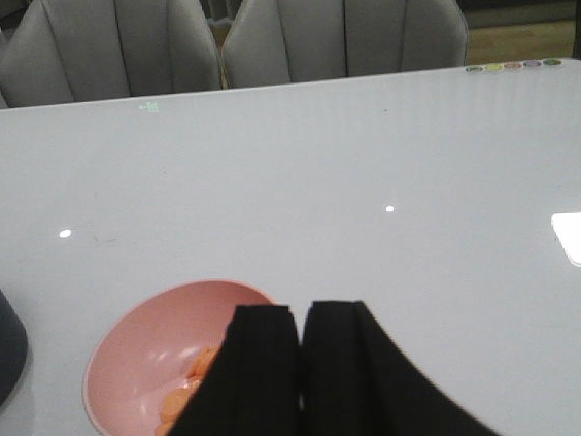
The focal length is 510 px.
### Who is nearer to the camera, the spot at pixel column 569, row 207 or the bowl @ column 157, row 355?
bowl @ column 157, row 355

